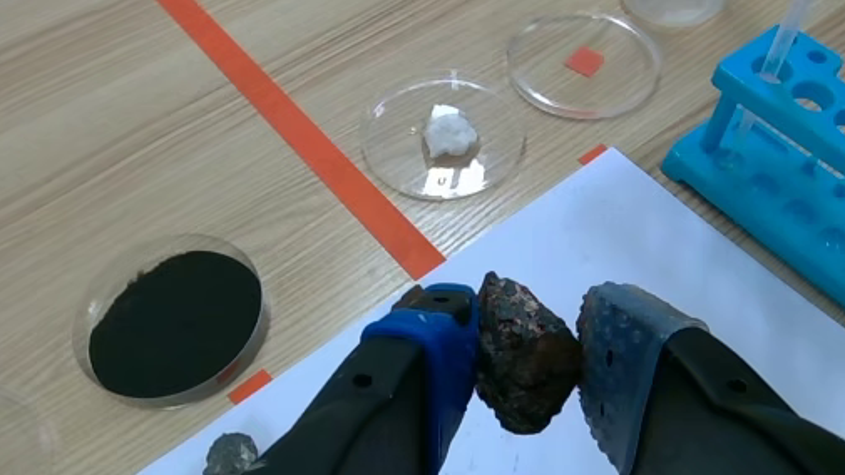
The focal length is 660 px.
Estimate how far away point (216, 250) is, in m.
0.329
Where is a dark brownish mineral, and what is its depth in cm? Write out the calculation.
Pixel: (529, 353)
Edges: (479, 353), (581, 355)
Apparent span = sqrt((581 - 479)**2 + (355 - 353)**2) = 102 px
True span ~ 2.1 cm
Depth = focal length * true span / apparent span = 660 * 2.1 / 102 = 13.6 cm
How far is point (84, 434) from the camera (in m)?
0.283
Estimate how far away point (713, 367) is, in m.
0.101
